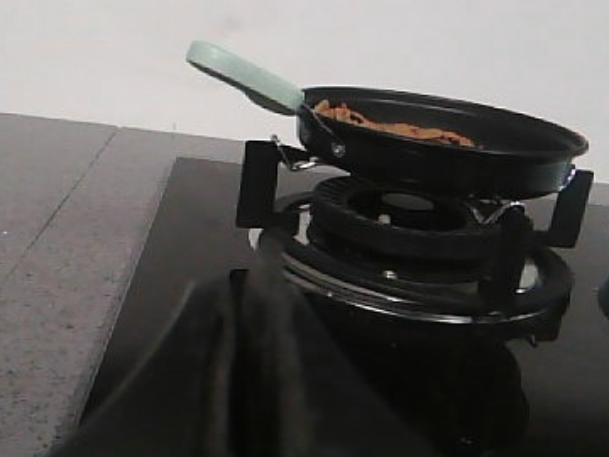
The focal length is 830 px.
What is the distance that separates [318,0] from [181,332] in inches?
25.05

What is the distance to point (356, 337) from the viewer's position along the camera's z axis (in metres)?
0.392

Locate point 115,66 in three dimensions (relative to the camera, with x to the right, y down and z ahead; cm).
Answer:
(-16.7, -14.3, 71.8)

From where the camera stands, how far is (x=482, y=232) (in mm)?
436

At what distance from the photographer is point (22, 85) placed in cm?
71.9

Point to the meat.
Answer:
(398,129)

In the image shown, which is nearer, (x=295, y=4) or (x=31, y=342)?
(x=31, y=342)

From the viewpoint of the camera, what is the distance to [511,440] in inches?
12.96

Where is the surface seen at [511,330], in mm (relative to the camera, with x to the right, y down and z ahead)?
(102, 50, 425)

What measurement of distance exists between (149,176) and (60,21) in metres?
0.194

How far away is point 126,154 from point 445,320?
1.102 ft

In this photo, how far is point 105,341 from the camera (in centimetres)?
35.9

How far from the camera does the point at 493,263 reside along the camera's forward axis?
42.9cm

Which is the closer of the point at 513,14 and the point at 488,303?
the point at 488,303

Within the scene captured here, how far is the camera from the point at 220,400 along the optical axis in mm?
96

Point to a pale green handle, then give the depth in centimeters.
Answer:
[244,77], 37.8 centimeters

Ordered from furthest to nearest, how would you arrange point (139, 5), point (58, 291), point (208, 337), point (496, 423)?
point (139, 5) > point (58, 291) > point (496, 423) > point (208, 337)

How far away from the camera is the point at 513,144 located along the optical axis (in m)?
0.511

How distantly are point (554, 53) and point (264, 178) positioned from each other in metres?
0.391
